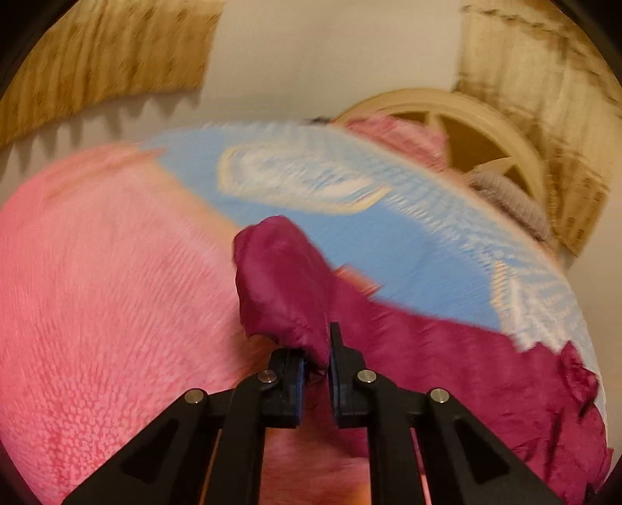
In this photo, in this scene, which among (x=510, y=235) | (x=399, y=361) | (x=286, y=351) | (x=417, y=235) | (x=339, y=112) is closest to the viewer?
(x=286, y=351)

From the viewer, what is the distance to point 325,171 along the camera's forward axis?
492mm

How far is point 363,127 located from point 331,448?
1309mm

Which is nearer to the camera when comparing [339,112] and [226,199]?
[226,199]

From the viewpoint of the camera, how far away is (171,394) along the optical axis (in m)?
0.119

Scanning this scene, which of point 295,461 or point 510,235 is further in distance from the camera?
point 510,235

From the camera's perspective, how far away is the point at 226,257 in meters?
0.228

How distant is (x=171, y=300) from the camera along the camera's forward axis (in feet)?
0.563

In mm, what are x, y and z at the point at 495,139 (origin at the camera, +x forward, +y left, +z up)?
(1026, -1170, 820)

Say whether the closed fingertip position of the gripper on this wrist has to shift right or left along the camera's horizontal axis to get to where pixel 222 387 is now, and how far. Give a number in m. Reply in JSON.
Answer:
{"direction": "left", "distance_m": 0.059}

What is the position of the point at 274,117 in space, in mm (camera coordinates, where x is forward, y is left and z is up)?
(1715, 320, 1262)

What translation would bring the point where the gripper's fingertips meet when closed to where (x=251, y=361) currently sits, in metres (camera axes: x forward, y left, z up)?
(0.025, 0.043, -0.031)

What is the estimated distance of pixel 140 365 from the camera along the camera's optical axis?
12.4 centimetres

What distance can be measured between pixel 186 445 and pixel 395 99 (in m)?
1.826

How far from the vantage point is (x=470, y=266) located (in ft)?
1.167

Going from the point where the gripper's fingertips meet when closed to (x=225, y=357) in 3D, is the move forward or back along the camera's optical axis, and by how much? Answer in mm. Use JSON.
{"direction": "forward", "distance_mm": 22}

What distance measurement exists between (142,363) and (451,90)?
188.2cm

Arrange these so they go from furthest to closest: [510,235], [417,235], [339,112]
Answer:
1. [339,112]
2. [510,235]
3. [417,235]

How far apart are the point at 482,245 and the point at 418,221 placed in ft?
0.667

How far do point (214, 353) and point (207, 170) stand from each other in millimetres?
338

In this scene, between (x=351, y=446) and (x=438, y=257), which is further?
(x=438, y=257)

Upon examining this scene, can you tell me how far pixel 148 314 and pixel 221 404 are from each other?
0.134 m

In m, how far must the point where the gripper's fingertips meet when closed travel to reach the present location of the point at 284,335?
0.045

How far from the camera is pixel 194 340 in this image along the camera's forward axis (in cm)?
15.4

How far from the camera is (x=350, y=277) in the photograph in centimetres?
25.1

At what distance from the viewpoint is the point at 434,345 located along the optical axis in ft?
0.620

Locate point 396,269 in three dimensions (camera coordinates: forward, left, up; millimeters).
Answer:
(284, -103, -2)
